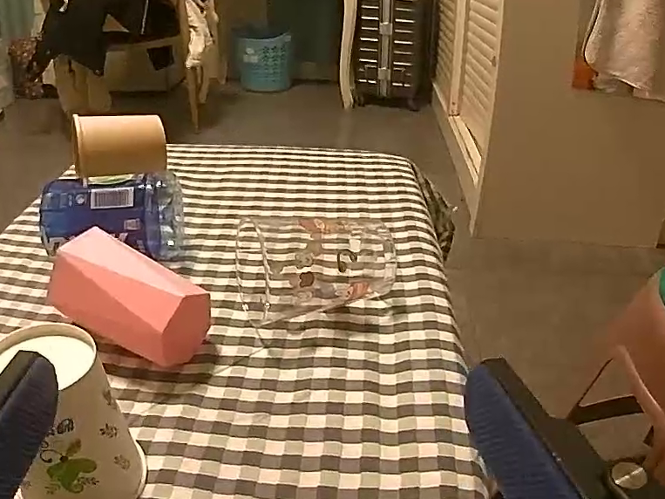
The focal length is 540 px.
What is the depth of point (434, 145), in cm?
201.4
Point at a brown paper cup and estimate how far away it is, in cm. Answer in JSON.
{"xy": [111, 145], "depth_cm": 49.5}
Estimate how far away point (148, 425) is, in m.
0.275
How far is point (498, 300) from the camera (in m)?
1.155
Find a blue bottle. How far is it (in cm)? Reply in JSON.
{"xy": [134, 208], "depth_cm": 39.3}
